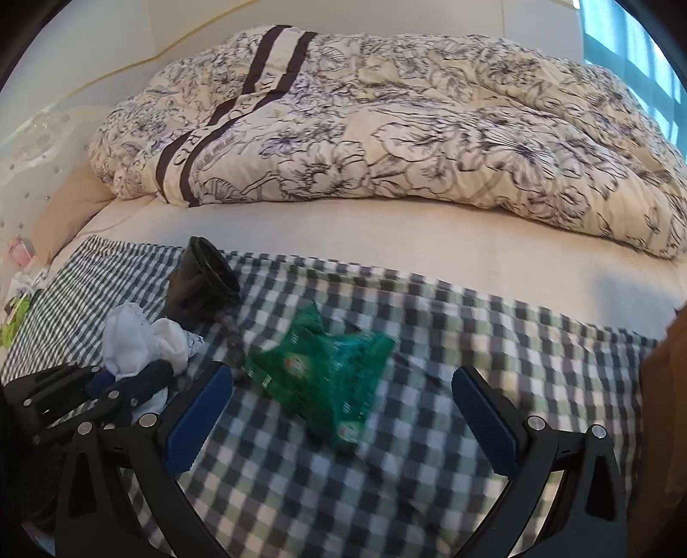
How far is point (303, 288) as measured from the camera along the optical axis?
199 millimetres

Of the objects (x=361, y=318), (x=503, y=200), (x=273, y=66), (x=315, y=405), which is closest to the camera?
(x=315, y=405)

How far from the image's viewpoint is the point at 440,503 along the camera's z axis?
0.09 m

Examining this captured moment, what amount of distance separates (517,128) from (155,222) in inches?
21.69

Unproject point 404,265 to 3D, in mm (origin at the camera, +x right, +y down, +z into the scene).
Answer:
(48, -18, 207)

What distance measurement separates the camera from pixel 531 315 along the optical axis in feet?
0.46

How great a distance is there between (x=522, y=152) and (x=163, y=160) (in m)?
0.56

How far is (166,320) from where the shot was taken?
14.0 centimetres

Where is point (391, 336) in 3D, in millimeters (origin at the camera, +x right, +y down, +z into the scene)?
(30, 30, 161)

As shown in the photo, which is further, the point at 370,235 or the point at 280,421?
the point at 370,235

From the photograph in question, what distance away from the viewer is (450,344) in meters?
0.14

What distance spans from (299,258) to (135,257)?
259 millimetres

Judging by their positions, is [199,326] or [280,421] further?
[199,326]

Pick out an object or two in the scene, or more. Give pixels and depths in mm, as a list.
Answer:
- green packet [326, 378]: 122 mm
- white cloth [142, 339]: 122 mm

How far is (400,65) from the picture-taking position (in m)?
0.39

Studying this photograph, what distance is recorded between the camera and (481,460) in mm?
100

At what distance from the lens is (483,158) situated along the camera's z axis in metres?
0.20

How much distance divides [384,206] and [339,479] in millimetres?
250
